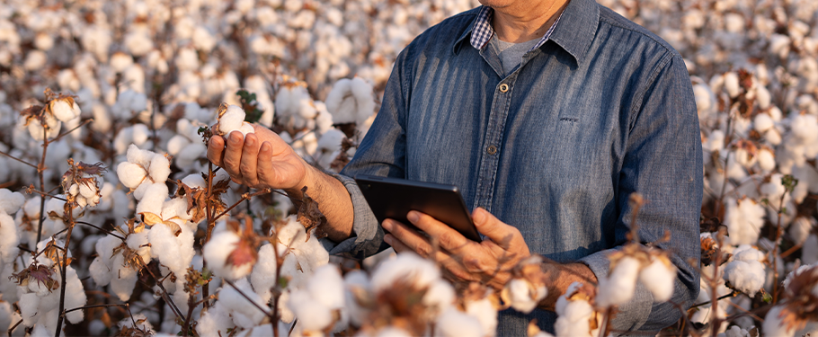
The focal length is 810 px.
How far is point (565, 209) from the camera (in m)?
1.464
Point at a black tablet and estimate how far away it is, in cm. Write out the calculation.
Position in the image: (418, 200)
Opposite edges: (355, 181), (470, 217)
Apparent size = sqrt((470 - 355)**2 + (217 - 181)**2) = 121 px
True size ~ 18.0 cm
Depth = focal length * true size / apparent size = 810 * 18.0 / 121 = 120.5 cm
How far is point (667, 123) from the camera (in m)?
1.392
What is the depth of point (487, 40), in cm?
165.3
